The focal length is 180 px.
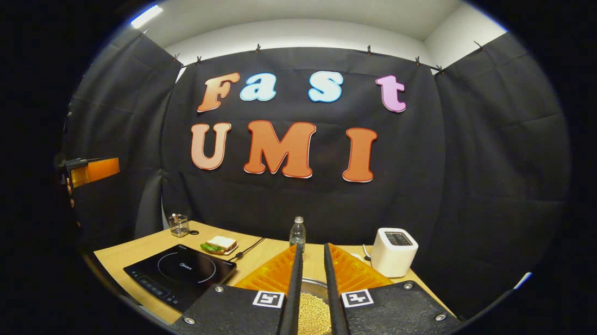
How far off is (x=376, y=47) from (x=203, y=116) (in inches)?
58.22

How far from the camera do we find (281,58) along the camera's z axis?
0.905 metres

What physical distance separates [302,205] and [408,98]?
91.4 centimetres

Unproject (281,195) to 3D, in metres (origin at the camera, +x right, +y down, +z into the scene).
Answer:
(-0.085, 0.158, 0.858)

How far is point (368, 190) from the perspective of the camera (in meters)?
0.798

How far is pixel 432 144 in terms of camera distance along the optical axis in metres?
0.754

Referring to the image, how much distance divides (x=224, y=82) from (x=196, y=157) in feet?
1.787

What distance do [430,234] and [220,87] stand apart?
161.1 cm

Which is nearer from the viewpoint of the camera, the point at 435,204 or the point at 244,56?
the point at 435,204

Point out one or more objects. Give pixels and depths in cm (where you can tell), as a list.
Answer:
- black induction cooktop (179, 274)
- water bottle (297, 233)
- glass (178, 225)
- white box appliance (394, 251): 40.0 cm
- metal pot (313, 283)

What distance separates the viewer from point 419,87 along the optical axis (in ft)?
2.603

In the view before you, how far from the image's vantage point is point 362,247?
0.664m

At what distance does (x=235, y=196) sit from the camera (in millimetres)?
887

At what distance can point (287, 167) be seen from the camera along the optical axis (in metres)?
0.858

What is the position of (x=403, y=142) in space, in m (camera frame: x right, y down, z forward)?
(0.543, -0.148, 0.783)

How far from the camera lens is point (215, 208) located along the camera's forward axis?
89.5 centimetres
